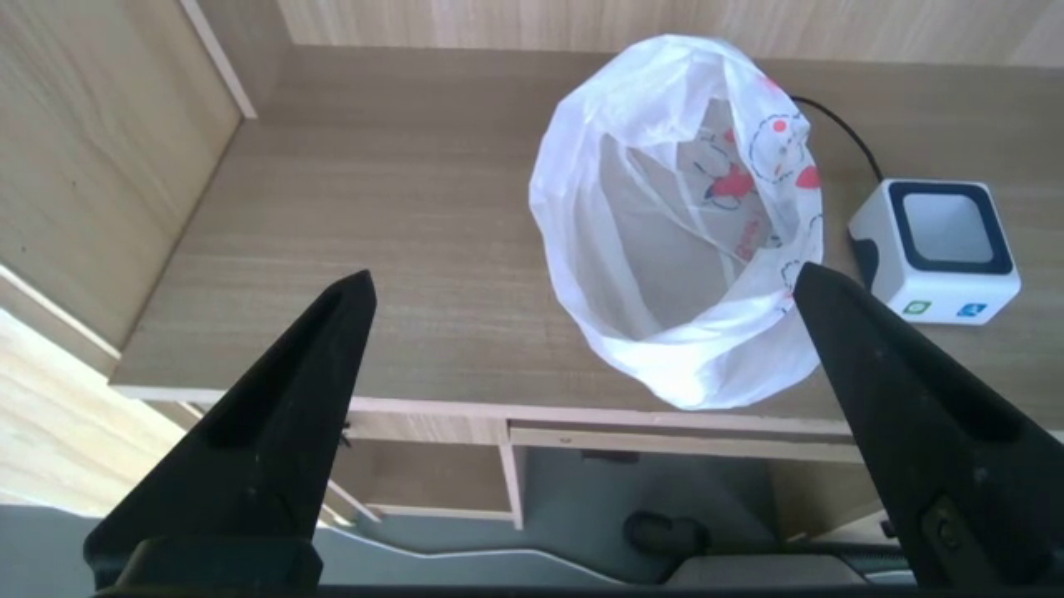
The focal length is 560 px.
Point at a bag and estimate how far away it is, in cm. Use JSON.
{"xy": [682, 216], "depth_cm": 53.2}
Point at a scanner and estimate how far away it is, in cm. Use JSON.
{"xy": [935, 248], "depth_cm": 44.6}
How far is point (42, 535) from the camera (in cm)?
106.9
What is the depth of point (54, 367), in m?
0.449
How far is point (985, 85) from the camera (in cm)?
64.9
